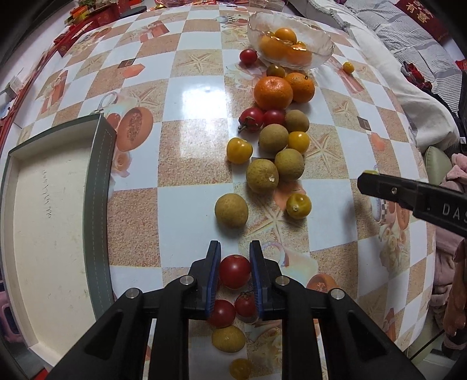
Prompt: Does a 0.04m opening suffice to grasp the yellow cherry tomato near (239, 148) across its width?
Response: yep

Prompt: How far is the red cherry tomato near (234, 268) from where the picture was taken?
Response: Looks like 0.117m.

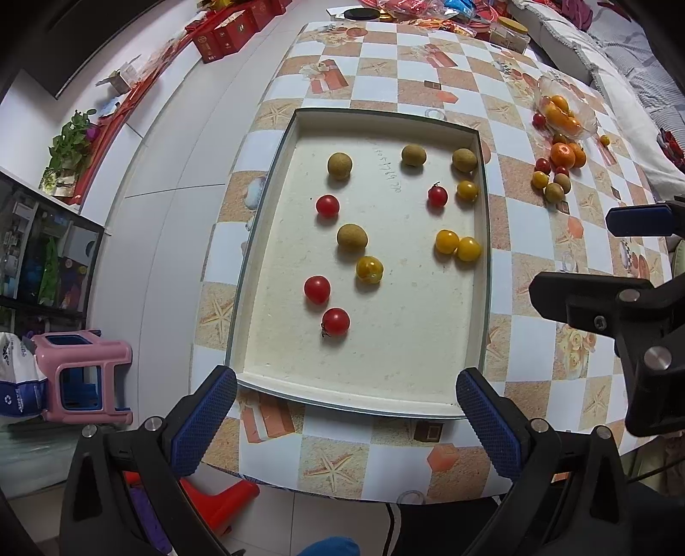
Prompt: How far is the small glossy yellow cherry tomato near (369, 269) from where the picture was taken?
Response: Looks like 0.219m.

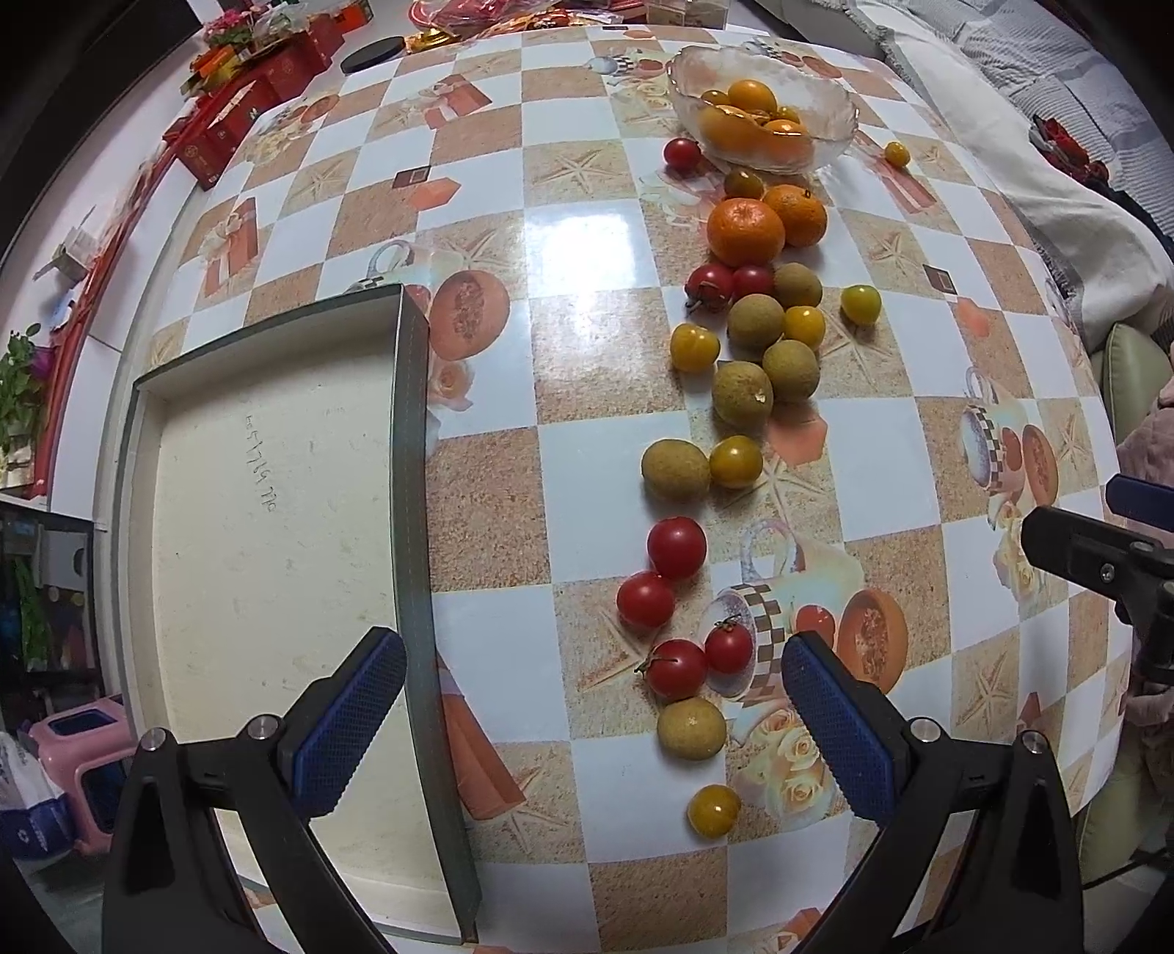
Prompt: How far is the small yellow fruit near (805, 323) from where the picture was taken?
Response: Looks like 0.176m.

